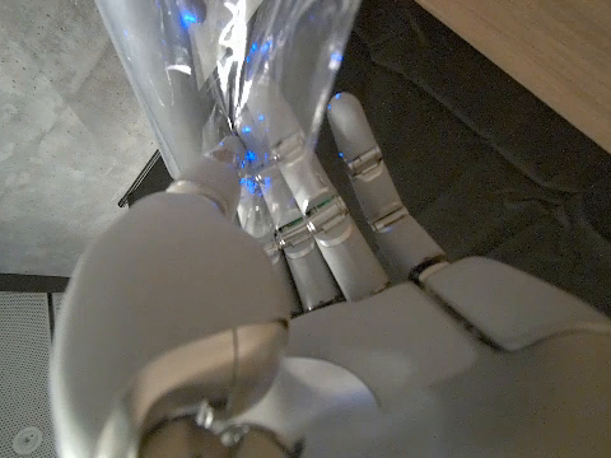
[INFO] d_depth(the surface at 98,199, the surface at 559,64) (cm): 69.3
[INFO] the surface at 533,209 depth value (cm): 39.6
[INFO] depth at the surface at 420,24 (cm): 53.3
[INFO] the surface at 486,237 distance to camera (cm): 41.0
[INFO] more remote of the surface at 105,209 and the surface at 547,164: surface at 105,209
